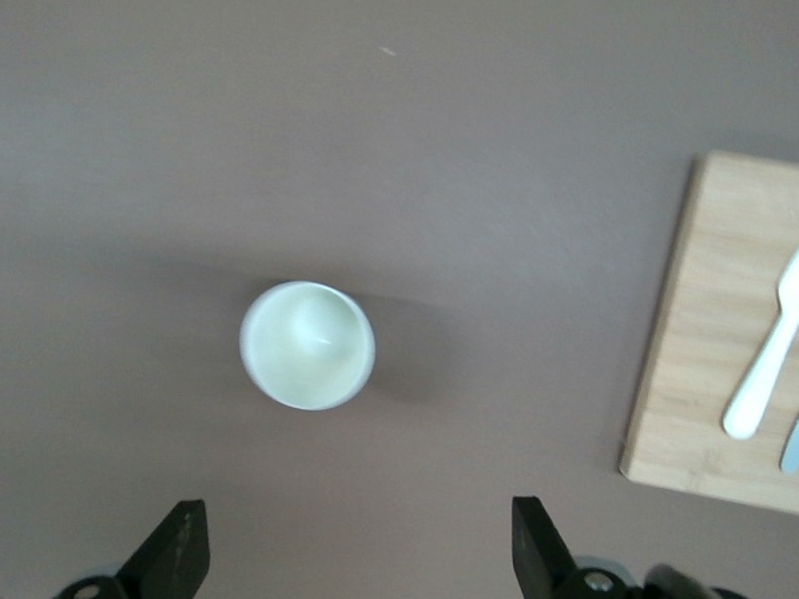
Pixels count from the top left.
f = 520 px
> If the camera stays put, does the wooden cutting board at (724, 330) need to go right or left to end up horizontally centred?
Left.
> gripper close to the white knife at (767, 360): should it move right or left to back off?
Left.
